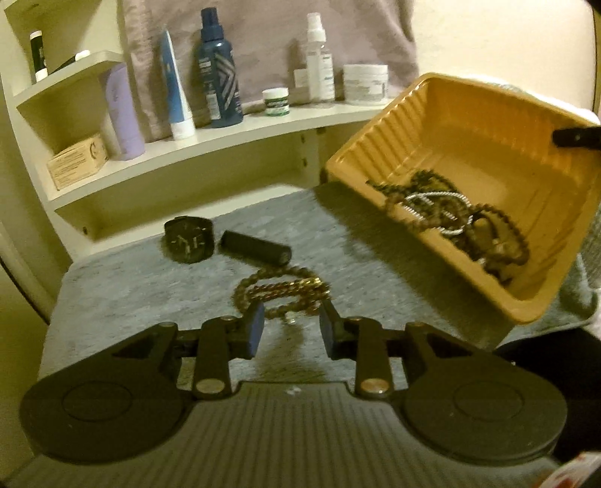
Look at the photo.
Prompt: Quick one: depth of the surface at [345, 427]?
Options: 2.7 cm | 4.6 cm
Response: 4.6 cm

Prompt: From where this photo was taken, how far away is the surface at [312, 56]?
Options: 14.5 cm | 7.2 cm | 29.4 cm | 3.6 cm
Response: 29.4 cm

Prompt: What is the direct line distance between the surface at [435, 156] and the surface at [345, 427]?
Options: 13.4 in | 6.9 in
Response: 13.4 in

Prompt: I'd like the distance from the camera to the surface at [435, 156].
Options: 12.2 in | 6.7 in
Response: 12.2 in

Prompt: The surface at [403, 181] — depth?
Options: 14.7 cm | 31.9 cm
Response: 31.9 cm

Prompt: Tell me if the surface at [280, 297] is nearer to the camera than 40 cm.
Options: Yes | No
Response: Yes

